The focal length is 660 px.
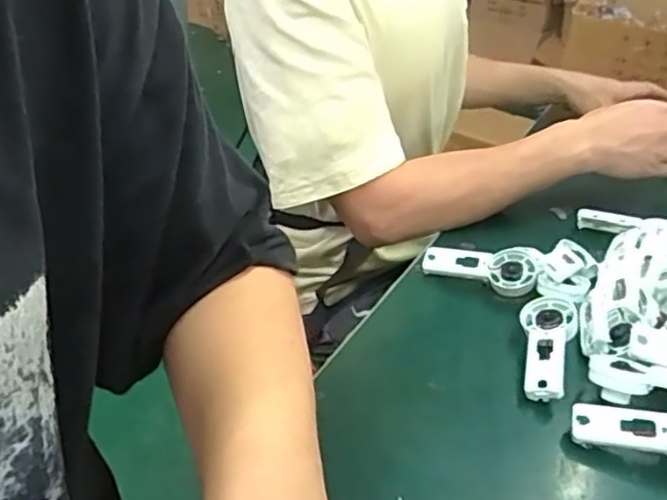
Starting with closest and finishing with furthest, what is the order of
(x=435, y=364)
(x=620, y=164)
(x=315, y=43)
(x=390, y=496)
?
(x=390, y=496) → (x=435, y=364) → (x=315, y=43) → (x=620, y=164)

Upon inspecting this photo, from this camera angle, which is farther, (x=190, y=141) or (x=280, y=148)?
(x=280, y=148)

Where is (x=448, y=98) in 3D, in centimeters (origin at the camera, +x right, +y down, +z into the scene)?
(14.5, -19.1, 84.1)

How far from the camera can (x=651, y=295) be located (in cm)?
52.4

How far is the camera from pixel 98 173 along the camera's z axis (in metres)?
0.27

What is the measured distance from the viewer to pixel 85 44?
0.798ft

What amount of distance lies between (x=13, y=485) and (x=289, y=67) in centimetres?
43.3

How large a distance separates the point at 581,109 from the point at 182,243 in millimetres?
782

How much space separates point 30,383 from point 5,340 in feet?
0.07

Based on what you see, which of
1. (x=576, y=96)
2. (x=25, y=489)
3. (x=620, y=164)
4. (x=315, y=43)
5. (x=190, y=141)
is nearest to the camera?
(x=25, y=489)

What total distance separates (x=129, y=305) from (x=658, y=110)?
63.0 cm

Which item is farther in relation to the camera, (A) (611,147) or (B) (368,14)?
(A) (611,147)

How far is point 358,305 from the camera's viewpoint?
83.6 centimetres

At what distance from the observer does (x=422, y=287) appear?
0.58 meters

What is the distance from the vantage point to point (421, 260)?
0.60 m

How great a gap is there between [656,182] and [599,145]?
0.18 meters

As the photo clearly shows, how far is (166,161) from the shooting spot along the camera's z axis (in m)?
0.30

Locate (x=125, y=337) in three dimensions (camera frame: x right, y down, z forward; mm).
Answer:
(-110, 46, 346)

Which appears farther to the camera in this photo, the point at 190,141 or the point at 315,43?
the point at 315,43

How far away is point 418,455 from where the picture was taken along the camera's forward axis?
40.3 centimetres

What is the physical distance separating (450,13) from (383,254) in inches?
11.96

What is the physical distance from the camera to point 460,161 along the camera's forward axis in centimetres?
66.2

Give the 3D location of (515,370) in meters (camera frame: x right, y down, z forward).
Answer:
(0.132, 0.088, 0.484)
